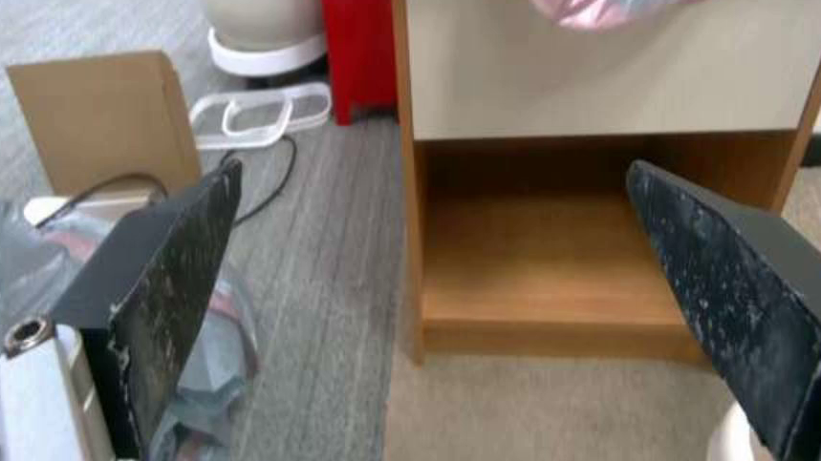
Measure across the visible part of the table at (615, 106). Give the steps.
Physical size ≈ 38.3 cm
Opposite edges: (402, 103), (819, 109)
Apparent size = √((819 - 402)² + (109 - 103)²) = 417 px
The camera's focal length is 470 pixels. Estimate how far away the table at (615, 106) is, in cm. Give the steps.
Depth = focal length × physical size / apparent size = 470 × 38.3 / 417 = 43.2 cm
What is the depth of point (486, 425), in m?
0.58
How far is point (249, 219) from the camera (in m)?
0.87
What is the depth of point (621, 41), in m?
0.41
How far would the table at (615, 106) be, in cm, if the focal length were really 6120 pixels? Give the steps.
Depth = focal length × physical size / apparent size = 6120 × 38.3 / 417 = 562.1 cm
